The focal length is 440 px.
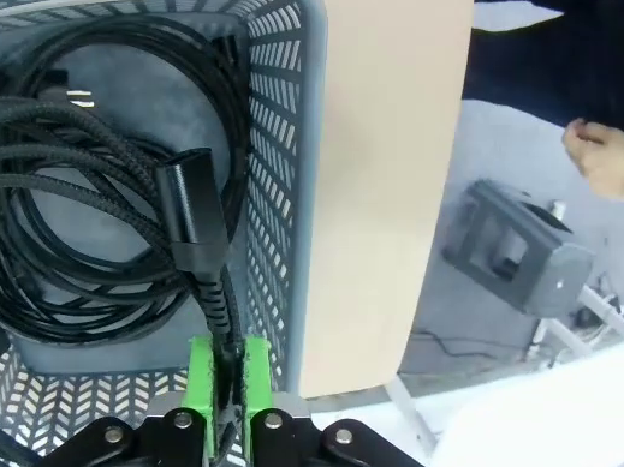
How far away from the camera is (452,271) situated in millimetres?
1537

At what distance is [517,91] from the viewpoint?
2.118 feet

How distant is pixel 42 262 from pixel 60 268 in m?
0.013

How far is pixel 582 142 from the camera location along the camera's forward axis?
45.1cm

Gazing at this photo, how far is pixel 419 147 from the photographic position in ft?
1.099

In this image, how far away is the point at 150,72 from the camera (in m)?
0.253

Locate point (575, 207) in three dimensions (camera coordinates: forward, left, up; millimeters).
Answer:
(1605, -1101, 119)

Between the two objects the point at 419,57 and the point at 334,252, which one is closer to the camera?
the point at 419,57

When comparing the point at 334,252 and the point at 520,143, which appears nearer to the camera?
the point at 334,252

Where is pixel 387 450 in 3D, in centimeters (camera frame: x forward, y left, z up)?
(8.9, -1.7, -4.9)

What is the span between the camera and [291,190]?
198 mm

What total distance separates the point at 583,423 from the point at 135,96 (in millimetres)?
853

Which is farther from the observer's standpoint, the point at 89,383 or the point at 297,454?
the point at 89,383

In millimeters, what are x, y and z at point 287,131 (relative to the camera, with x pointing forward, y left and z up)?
(197, 11, 47)

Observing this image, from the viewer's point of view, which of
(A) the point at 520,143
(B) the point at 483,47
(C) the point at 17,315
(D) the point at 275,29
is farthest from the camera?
(A) the point at 520,143

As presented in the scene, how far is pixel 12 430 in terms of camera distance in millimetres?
254

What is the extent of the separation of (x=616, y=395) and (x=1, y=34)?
1009mm

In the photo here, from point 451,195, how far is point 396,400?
0.748m

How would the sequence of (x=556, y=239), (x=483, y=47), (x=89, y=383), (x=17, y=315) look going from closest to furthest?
(x=17, y=315) → (x=89, y=383) → (x=483, y=47) → (x=556, y=239)

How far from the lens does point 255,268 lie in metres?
0.298

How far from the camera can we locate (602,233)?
1.740 m

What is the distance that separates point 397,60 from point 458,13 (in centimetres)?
6.6

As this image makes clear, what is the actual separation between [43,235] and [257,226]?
14.9cm
